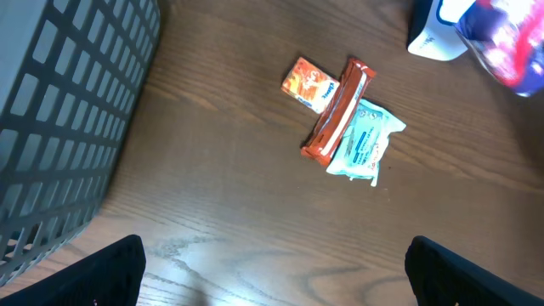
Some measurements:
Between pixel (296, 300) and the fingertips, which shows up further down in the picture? Pixel (296, 300) is further down in the picture.
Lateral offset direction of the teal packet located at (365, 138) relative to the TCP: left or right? It's right for the teal packet located at (365, 138).
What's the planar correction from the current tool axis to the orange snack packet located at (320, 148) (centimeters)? Move 6.9 cm to the right and 10.4 cm down.
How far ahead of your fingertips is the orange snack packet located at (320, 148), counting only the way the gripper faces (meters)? Around 0.305 m to go.
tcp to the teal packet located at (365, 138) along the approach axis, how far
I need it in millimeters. Around 310 mm to go.
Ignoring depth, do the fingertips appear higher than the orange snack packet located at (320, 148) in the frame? No.
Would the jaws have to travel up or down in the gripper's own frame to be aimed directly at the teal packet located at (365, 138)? In the tool frame, pointing straight at the teal packet located at (365, 138) requires the gripper to move down.
